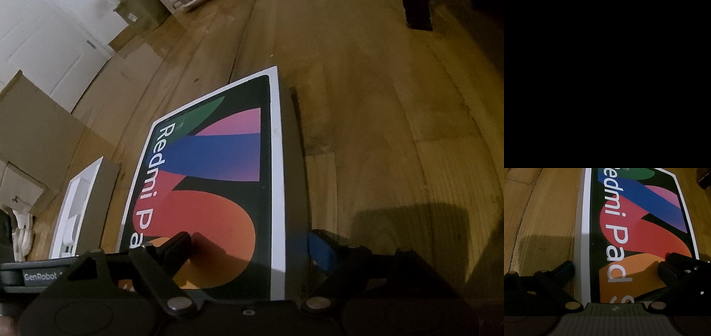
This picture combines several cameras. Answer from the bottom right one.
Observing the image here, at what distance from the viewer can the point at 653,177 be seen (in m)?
0.197

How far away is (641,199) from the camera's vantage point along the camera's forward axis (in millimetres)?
176

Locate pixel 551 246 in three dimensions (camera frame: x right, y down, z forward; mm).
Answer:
(-58, -5, 142)

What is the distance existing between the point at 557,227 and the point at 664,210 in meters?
0.139

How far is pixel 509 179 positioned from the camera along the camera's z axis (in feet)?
0.447

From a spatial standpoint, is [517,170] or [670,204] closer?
[517,170]

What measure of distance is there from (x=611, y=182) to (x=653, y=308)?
153 mm

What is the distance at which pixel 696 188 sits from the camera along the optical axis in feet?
1.080

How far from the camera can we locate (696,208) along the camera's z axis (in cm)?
28.9

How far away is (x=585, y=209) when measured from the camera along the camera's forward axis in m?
0.144

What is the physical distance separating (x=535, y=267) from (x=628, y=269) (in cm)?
9.2

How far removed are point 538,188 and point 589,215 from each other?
75 mm

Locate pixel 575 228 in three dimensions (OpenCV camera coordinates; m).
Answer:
(-0.035, -0.025, 0.154)

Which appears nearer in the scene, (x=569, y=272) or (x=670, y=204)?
(x=569, y=272)

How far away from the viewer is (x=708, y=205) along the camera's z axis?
33.4cm

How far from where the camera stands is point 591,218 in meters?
0.145

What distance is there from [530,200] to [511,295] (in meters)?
0.118

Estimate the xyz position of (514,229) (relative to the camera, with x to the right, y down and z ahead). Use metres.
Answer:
(-0.098, -0.021, 0.130)

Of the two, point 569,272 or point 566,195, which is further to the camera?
point 566,195

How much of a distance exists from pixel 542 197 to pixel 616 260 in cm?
11.1

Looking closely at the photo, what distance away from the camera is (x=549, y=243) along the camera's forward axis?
142 mm
